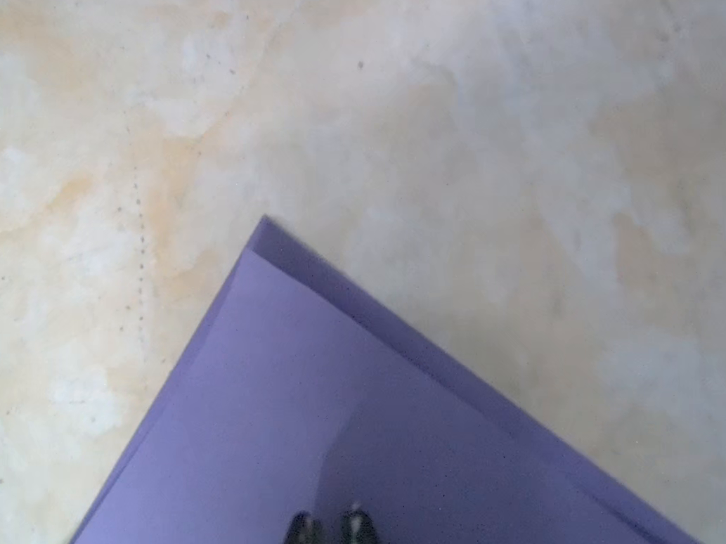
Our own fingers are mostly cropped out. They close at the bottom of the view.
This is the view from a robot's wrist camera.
Q1. Say the move that gets the fingers lined up with the paper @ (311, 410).
A1. 0.2cm to the left, 1.7cm up

Q2. How far does the hand need to go straight ahead to be even with the paper?
A2. 1.6cm

